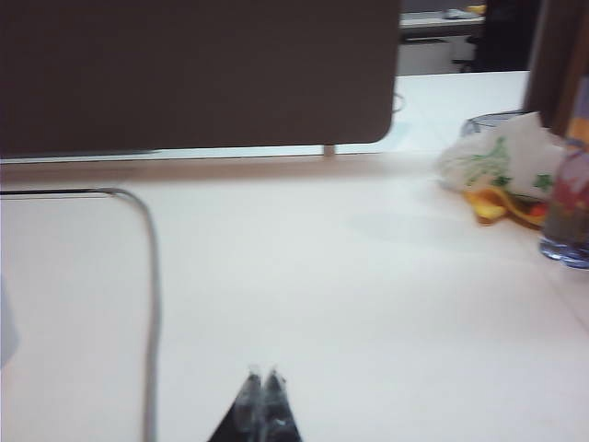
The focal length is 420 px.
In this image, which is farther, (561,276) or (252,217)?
(252,217)

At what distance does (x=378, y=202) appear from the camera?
537 millimetres

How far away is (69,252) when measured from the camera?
47.3 cm

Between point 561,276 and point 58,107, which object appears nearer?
point 561,276

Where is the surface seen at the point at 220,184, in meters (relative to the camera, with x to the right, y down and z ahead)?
(-0.118, -0.052, 0.622)

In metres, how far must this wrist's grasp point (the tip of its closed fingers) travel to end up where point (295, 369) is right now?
0.218

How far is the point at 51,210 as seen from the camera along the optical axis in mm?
578

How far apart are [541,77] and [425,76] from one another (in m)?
0.731

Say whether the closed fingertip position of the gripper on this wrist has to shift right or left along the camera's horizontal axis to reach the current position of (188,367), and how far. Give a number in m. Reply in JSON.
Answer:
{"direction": "left", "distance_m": 0.074}

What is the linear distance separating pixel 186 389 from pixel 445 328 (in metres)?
0.200

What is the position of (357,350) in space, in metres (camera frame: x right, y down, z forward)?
(0.043, 0.098, 0.315)

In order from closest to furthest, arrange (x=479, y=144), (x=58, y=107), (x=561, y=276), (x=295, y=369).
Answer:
(x=295, y=369) → (x=561, y=276) → (x=479, y=144) → (x=58, y=107)

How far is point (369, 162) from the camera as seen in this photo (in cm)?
66.5

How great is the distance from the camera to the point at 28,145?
0.716 metres

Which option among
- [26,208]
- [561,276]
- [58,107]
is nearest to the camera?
[561,276]

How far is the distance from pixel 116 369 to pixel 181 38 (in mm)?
466

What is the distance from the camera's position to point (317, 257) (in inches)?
16.98

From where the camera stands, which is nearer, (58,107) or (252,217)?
(252,217)

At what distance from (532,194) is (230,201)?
365 mm

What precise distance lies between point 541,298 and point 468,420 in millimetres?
150

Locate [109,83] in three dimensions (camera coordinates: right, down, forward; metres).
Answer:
(-0.289, -0.208, 0.641)

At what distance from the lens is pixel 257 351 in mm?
320

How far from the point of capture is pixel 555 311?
340 millimetres

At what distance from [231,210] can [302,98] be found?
21.7 centimetres

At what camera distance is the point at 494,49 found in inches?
80.88

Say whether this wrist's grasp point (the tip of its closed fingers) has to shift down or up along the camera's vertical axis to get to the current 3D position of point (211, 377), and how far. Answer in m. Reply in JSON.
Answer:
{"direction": "down", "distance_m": 0.076}

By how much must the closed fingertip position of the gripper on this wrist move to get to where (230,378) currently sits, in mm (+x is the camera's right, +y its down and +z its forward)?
(-40, 76, 203)
